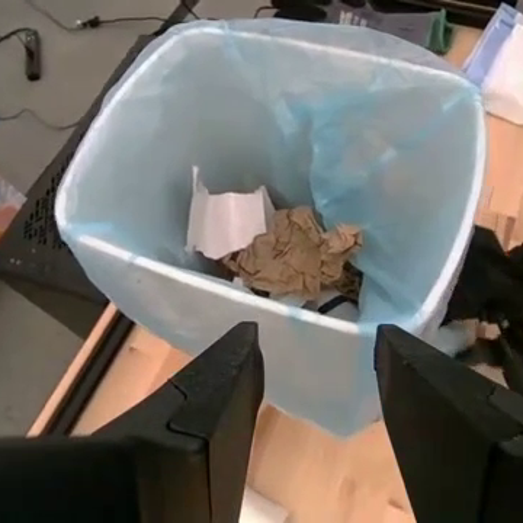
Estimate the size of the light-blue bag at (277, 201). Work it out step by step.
Real size ≈ 23.4 cm
Endpoints: (189, 352), (378, 32)
Apparent size = √((378 − 189)² + (352 − 32)²) = 372 px
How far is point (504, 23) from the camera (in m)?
0.690
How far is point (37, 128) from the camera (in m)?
1.692
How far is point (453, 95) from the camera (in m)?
0.282
